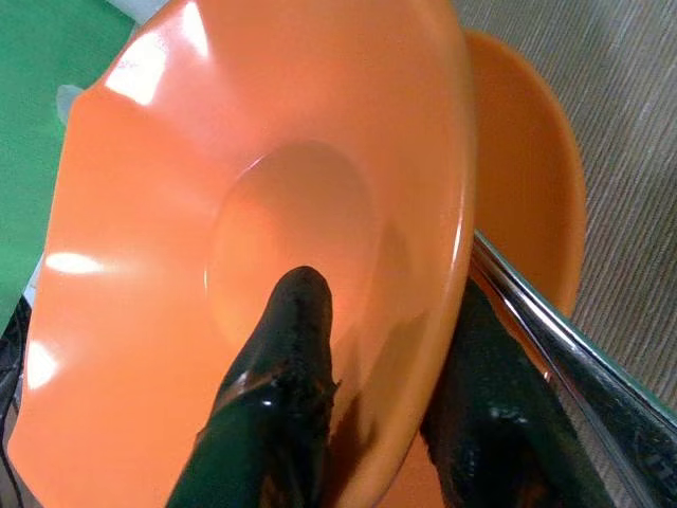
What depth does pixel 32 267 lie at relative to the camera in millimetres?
355

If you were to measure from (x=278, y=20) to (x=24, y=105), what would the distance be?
0.262 m

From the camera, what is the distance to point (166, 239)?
19.5 centimetres

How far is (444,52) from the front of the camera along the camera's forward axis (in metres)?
0.079

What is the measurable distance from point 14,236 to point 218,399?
36.4 centimetres

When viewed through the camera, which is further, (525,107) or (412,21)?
(525,107)

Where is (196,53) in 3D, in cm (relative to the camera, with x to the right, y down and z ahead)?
(-5.8, -7.9, 17.2)

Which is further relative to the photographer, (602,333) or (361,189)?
(361,189)

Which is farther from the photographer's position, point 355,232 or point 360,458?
point 355,232

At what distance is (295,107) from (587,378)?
0.401 ft

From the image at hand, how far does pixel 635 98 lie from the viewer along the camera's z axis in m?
0.116

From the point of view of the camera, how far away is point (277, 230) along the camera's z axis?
16.1 cm

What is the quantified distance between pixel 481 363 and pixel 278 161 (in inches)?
4.92

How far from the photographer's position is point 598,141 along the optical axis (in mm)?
116

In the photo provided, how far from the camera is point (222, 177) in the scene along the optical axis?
0.612 feet

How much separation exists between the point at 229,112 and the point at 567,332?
14.7 centimetres

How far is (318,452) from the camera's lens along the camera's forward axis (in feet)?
0.208

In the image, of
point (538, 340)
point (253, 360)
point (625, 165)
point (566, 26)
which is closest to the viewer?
point (253, 360)

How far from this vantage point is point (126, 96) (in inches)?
7.45

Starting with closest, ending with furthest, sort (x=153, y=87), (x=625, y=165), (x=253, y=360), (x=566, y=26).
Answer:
1. (x=253, y=360)
2. (x=625, y=165)
3. (x=566, y=26)
4. (x=153, y=87)

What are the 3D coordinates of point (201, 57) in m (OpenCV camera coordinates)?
(-0.056, -0.077, 0.171)

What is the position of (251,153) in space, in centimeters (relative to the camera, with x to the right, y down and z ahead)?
(-3.7, -4.0, 17.8)

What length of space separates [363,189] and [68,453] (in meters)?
0.152
